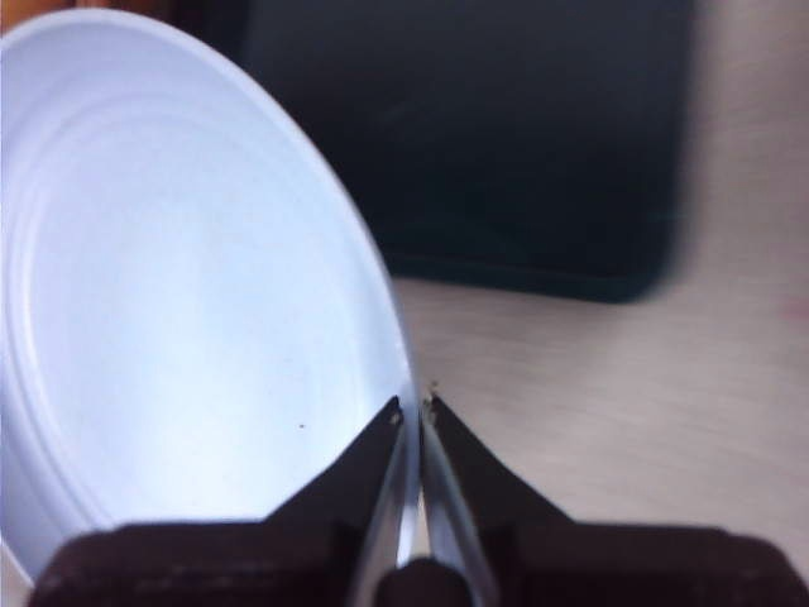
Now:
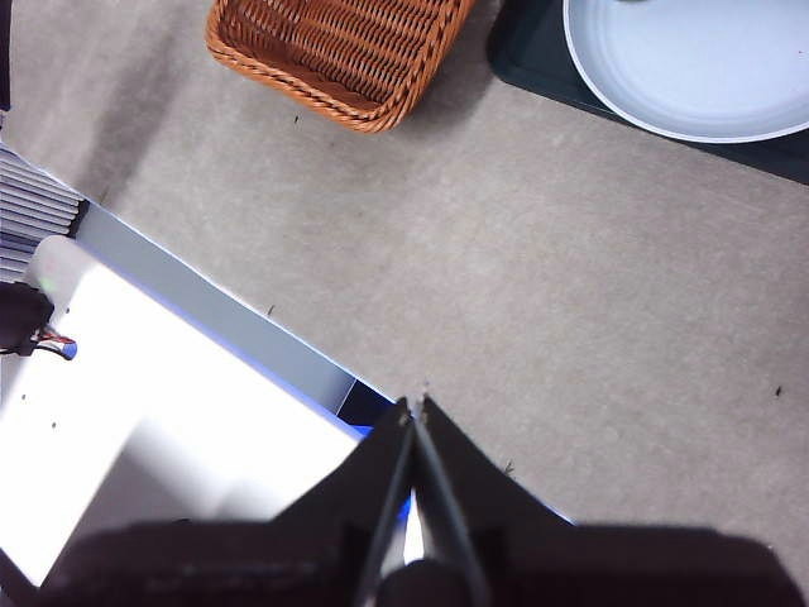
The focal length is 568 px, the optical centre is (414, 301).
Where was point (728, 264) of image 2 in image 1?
[521, 421]
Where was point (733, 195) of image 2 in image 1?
[499, 327]
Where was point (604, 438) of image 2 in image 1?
out of view
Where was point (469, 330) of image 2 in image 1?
hidden
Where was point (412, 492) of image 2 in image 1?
on the gripper
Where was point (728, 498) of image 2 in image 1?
out of view
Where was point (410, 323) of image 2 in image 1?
hidden
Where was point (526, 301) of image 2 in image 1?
hidden
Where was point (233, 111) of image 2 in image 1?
out of view
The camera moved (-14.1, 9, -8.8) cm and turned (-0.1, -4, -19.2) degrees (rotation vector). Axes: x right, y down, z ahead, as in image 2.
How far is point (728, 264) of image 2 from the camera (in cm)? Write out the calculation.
In image 1: (521, 421)
Lens distortion: small
With the camera's turn undone = (521, 421) rotated by (0.1, 4, 19.2) degrees = (516, 457)
Disparity in x = 516 − 728 = -212 px
Pixels from centre = 516 − 414 = 102 px
Depth = (focal length × move right − pixels from centre × move ahead) ÷ disparity = (568 × (-14.1) − 102 × (-8.8)) ÷ (-212) = (-8008.8 − (-897.6)) ÷ (-212) = -7111.2 ÷ (-212) = 33.5 cm
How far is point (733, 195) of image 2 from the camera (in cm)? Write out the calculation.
In image 1: (499, 327)
Lens distortion: small
With the camera's turn undone = (499, 327) rotated by (0.1, 4, 19.2) degrees = (526, 360)
Disparity in x = 526 − 733 = -207 px
Pixels from centre = 526 − 414 = 112 px
Depth = (focal length × move right − pixels from centre × move ahead) ÷ disparity = (568 × (-14.1) − 112 × (-8.8)) ÷ (-207) = (-8008.8 − (-985.6)) ÷ (-207) = -7023.2 ÷ (-207) = 33.9 cm
